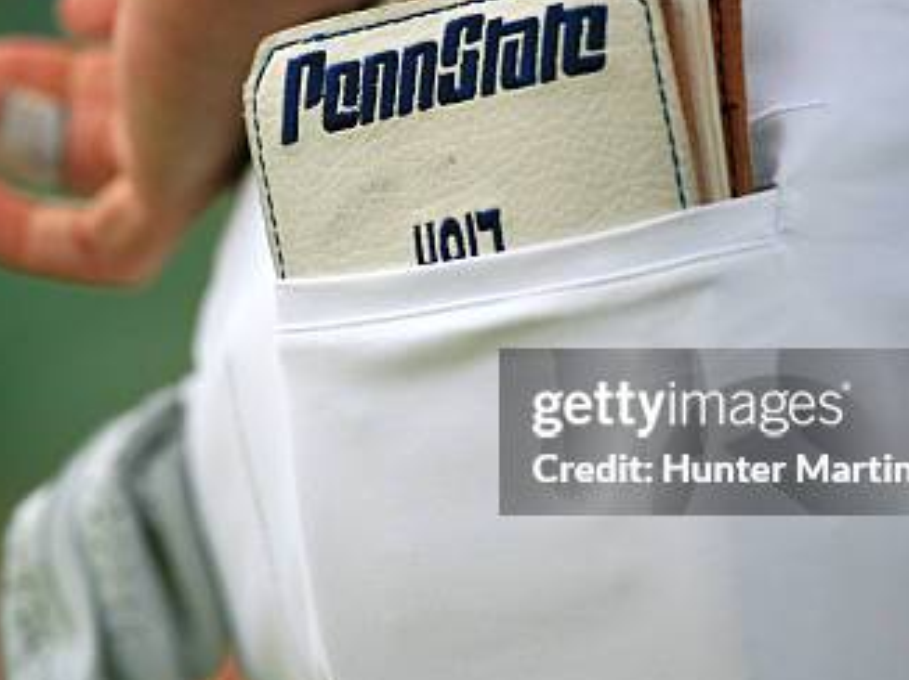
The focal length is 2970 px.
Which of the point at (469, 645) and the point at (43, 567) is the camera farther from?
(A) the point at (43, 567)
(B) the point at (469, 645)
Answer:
A
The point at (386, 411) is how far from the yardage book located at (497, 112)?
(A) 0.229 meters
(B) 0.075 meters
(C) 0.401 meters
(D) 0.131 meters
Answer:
B
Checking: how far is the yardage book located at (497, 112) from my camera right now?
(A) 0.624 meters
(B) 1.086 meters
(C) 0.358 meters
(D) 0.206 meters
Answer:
A
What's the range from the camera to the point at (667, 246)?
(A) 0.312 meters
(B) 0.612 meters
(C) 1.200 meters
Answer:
B
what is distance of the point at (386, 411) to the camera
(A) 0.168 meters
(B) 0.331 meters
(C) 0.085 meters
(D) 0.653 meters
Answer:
D
